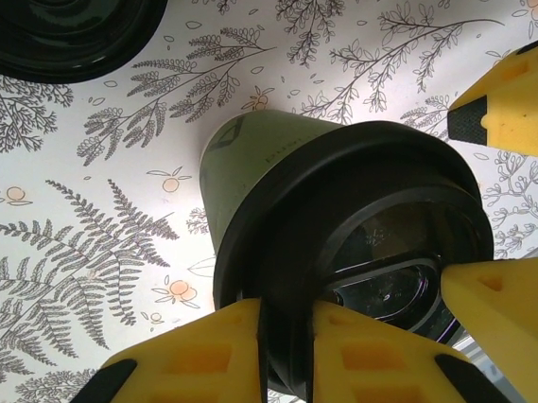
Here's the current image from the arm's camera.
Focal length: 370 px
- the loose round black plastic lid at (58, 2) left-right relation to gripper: left
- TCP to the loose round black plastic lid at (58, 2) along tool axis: 3.6 in
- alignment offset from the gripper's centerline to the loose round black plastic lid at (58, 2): 3.5 in to the left, then 2.9 in up
